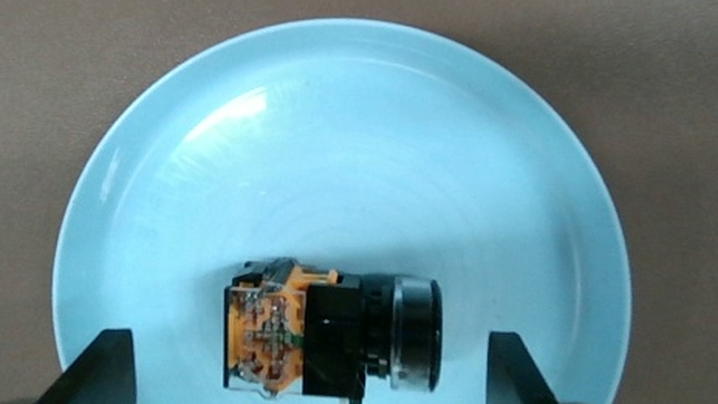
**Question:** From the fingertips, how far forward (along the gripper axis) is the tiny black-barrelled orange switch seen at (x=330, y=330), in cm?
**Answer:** Approximately 1.7 centimetres.

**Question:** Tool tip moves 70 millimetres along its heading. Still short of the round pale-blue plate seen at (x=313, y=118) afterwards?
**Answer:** no

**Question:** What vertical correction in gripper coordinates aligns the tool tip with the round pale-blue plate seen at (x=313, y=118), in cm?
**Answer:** Up: 6.5 centimetres.

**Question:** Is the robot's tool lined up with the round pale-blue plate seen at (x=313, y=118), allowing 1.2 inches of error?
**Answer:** no

